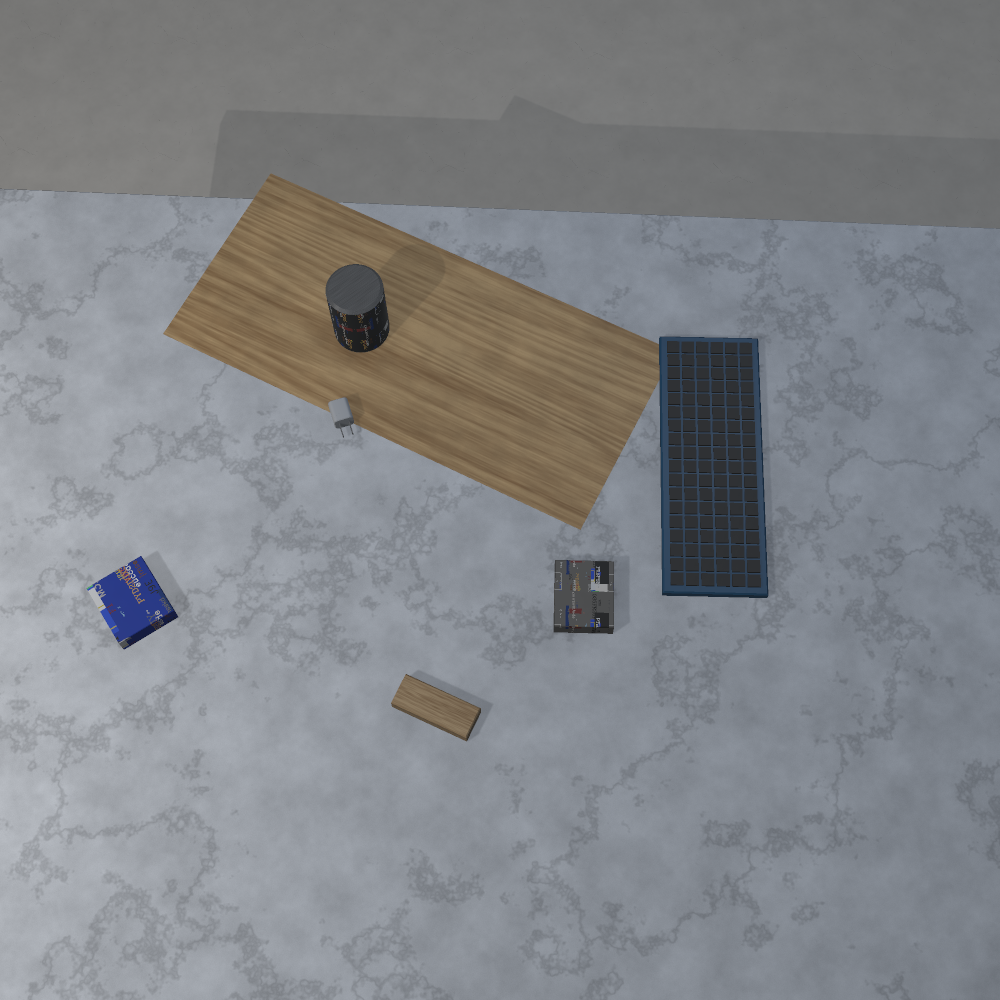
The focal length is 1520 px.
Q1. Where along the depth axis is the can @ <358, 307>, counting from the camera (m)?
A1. 1.92 m

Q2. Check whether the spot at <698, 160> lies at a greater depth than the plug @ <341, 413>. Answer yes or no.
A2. Yes

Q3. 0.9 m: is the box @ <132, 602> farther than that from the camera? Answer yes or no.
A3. Yes

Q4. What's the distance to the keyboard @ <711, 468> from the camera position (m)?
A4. 1.93 m

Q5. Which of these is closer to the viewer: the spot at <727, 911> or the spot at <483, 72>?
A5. The spot at <727, 911>

